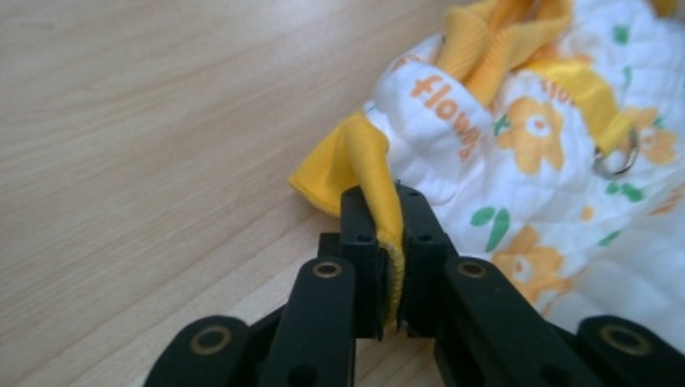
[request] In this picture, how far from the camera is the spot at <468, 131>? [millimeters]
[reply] 97 millimeters
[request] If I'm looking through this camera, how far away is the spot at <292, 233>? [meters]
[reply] 0.132 meters
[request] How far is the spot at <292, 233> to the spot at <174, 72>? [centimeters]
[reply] 10.0 centimeters
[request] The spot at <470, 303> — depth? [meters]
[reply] 0.061 meters
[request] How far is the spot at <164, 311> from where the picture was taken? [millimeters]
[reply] 118 millimeters
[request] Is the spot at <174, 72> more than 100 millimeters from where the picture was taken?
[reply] yes
